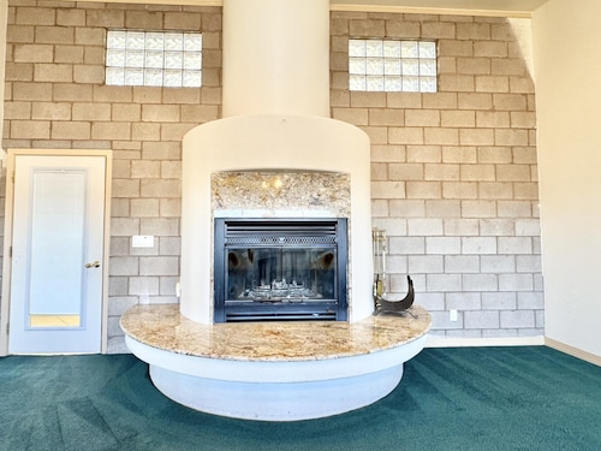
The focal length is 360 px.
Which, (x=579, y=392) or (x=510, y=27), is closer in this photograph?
(x=579, y=392)

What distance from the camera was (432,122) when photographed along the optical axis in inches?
155

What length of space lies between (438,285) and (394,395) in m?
1.58

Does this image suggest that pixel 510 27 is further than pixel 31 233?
Yes

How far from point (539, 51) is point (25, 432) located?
558cm

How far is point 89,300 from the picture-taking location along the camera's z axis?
3370mm

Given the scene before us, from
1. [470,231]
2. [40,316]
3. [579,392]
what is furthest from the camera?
[470,231]

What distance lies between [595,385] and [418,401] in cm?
149

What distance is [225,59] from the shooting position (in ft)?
10.1

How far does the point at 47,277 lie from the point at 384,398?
3215 mm

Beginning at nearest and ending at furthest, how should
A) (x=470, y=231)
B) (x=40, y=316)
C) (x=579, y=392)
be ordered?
(x=579, y=392) → (x=40, y=316) → (x=470, y=231)

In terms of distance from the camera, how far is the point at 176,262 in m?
3.53

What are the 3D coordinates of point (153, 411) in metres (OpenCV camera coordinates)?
(-0.96, 1.21, 2.27)

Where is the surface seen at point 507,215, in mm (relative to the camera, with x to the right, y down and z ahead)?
(2214, -103, 4001)

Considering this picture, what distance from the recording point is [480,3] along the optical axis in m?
3.91

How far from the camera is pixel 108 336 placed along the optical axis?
3384mm

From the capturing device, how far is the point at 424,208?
12.8 feet

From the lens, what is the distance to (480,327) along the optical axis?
3.88 m

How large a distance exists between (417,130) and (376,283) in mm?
1773

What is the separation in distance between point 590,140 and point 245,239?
3296 millimetres

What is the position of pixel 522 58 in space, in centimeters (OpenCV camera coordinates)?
(242, -184, 410)

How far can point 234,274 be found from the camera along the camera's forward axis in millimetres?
2886
